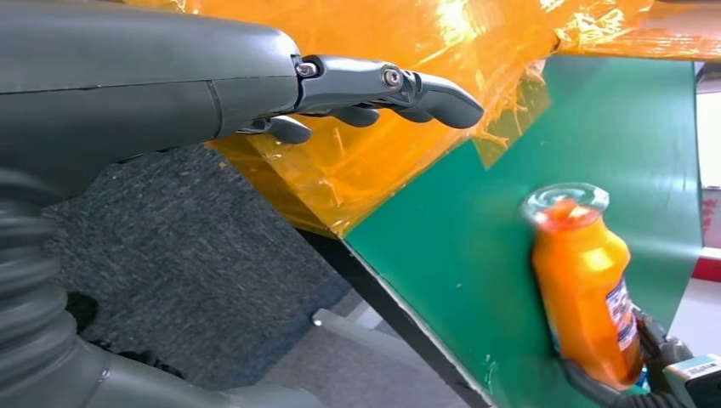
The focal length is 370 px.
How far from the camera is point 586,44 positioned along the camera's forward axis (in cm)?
27.7

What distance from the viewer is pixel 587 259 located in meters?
0.31

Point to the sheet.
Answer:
(383, 127)

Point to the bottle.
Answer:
(587,281)

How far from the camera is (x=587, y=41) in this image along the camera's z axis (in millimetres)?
278

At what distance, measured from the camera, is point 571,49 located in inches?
10.96
